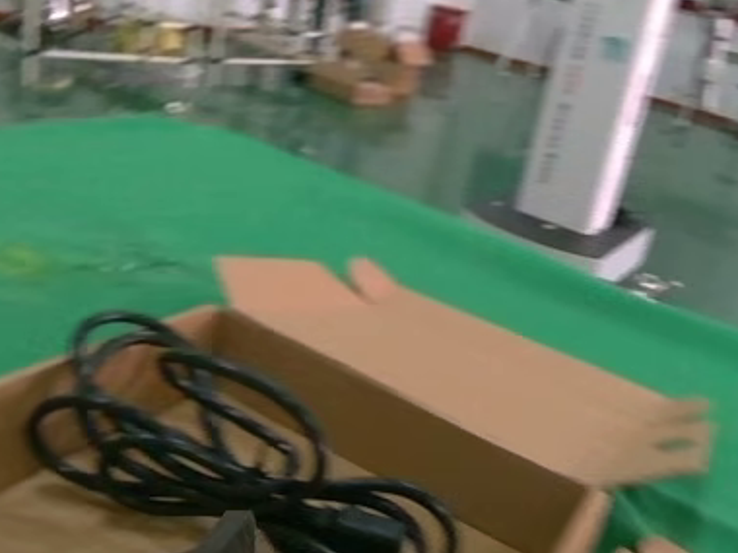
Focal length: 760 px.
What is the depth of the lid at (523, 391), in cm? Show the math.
Physical size ~ 31.4 cm
Edges: (217, 264), (705, 467)
Size in the image = sqrt((705 - 217)**2 + (467 - 264)**2) = 529 px
Distance = focal length * physical size / size in the image = 760 * 31.4 / 529 = 45.1 cm
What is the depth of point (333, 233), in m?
0.738
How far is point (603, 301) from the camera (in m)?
0.708
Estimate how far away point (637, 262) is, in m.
2.837
